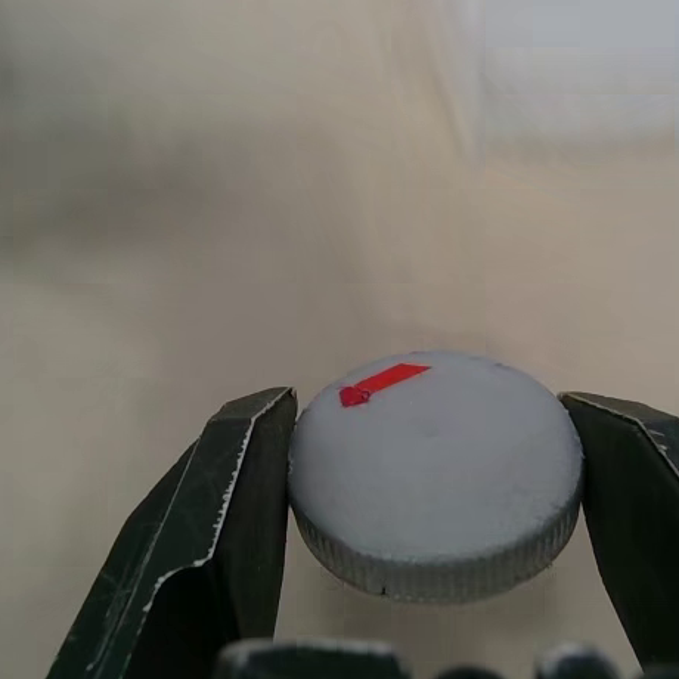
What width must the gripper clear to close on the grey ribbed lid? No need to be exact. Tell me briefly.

The width of the grey ribbed lid is 4 centimeters.

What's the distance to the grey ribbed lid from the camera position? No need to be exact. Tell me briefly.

Looking through the camera, the grey ribbed lid is about 8 centimeters away.

